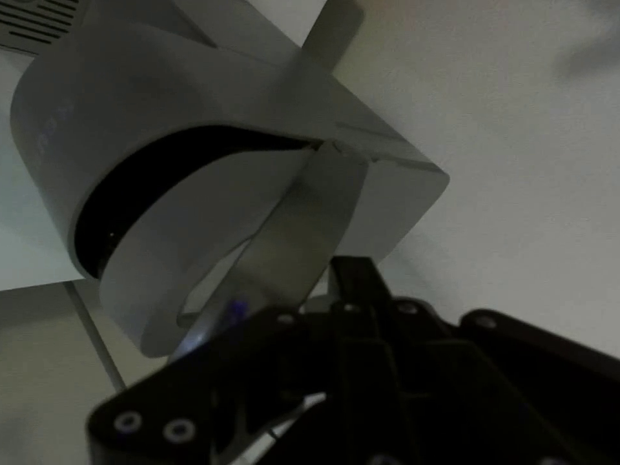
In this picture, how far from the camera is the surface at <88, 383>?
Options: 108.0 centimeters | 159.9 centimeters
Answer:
108.0 centimeters
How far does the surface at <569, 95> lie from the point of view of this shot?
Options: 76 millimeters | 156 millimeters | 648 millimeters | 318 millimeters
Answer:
648 millimeters
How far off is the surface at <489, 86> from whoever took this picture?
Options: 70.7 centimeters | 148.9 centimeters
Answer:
70.7 centimeters
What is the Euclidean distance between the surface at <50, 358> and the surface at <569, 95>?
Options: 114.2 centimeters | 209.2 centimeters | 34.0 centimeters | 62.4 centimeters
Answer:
114.2 centimeters
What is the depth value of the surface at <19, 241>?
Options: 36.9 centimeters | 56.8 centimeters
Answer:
56.8 centimeters
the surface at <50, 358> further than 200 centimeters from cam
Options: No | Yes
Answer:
No
